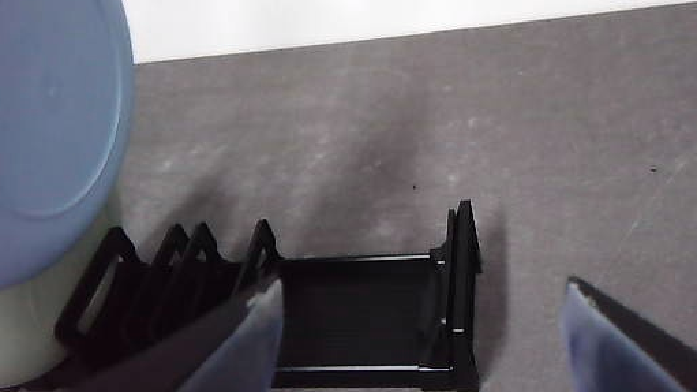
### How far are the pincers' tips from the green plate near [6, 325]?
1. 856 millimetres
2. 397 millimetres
2

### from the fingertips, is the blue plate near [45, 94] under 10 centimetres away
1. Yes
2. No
2

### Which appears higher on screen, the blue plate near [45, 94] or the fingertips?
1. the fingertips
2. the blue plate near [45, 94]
2

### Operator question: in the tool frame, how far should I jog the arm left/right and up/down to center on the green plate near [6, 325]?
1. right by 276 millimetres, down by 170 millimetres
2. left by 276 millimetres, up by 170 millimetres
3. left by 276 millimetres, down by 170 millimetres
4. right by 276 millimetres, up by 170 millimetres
3

